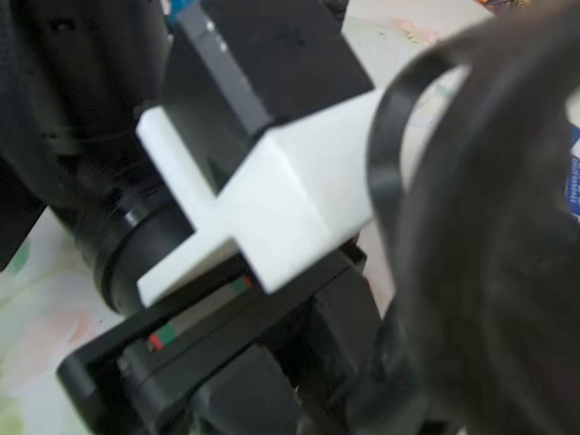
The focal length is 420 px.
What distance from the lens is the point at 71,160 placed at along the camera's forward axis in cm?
16.0

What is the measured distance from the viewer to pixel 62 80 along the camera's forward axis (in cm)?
13.9

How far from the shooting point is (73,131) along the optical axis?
0.152 m

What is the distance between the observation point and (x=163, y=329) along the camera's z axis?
127 mm

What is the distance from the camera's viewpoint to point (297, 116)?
79mm

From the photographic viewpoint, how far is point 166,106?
0.331 ft

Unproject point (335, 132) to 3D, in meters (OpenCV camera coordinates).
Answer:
(0.009, -0.015, 0.081)

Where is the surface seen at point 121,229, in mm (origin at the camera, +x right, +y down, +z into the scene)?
(-54, 3, 162)

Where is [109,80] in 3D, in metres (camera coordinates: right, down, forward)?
(-0.053, -0.040, 0.144)

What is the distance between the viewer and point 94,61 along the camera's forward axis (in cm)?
13.8

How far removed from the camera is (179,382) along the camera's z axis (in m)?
0.119

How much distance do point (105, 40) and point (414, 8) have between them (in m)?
0.476

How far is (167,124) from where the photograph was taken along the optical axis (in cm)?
10.2
